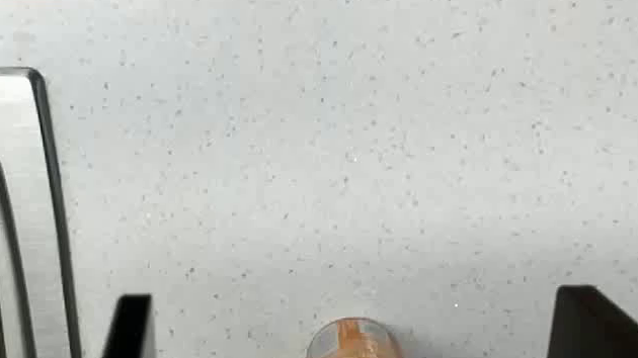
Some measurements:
- range to pixel (510, 330) (cm): 44.5
- range to pixel (452, 61) (cm): 42.3
- range to pixel (247, 156) (cm): 42.7
